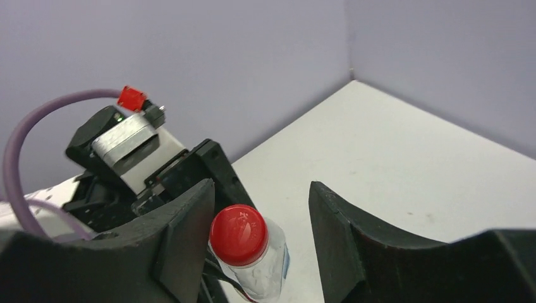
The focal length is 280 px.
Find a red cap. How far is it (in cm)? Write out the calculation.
Location: (239, 230)
Edges: (238, 204), (238, 266)
Apparent size = 266 − 204 = 62 px
Real size ≈ 3.3 cm
Depth = focal length × real size ÷ apparent size = 280 × 3.3 ÷ 62 = 14.9 cm
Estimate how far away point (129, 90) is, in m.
0.22
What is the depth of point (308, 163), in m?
0.77
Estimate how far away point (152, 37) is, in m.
0.58
